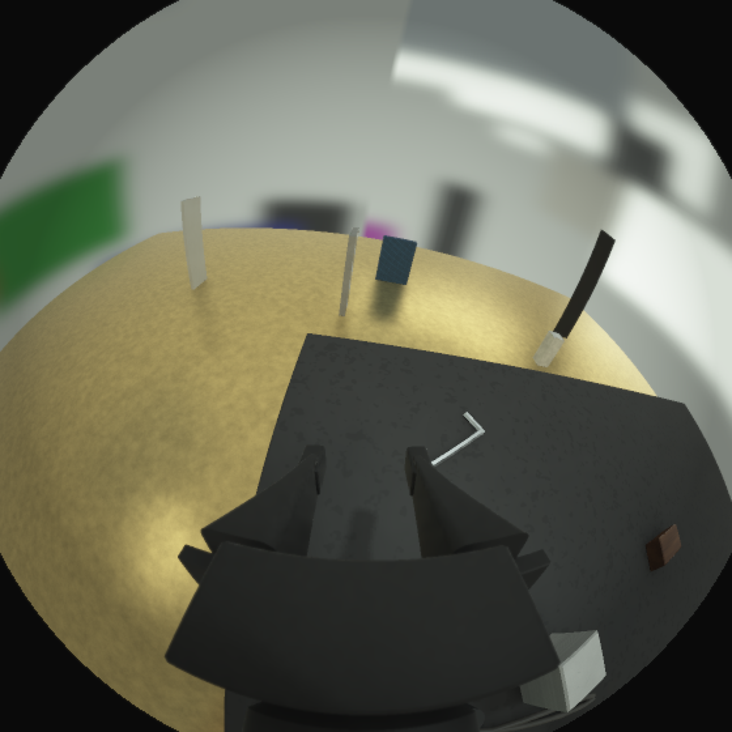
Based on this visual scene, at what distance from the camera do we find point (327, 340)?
25.7 centimetres

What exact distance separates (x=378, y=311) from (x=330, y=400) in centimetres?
186.7

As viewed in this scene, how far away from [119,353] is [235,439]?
4.013 feet

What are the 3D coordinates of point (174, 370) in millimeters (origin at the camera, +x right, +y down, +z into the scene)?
(-1115, 27, 1200)

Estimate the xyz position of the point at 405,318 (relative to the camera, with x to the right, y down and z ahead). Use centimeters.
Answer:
(31.8, -38.0, 199.9)

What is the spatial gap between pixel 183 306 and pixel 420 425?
7.246 ft

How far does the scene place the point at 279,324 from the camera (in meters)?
1.671

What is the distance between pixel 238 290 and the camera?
196.5 cm

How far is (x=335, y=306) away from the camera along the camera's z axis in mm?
1963

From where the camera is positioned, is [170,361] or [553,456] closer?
[553,456]

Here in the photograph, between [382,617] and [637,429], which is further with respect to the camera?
[637,429]

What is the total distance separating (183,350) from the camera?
1328 millimetres

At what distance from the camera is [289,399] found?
0.194 meters

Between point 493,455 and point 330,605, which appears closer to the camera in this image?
point 330,605

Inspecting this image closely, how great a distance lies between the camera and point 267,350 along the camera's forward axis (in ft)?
4.776

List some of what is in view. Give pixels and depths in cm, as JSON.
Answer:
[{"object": "hex key", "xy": [462, 443], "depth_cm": 18.1}]

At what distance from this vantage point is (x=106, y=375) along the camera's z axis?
1.030 metres

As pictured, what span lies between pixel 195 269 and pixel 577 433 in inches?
102.14
